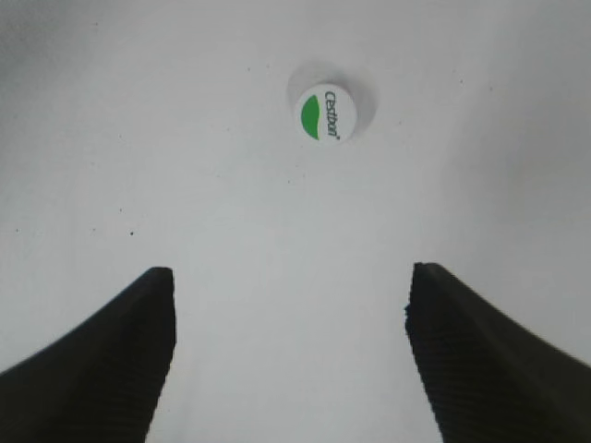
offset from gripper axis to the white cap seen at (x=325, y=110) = 2 centimeters right, 3 centimeters up.
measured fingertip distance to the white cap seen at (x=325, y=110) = 11 centimeters.
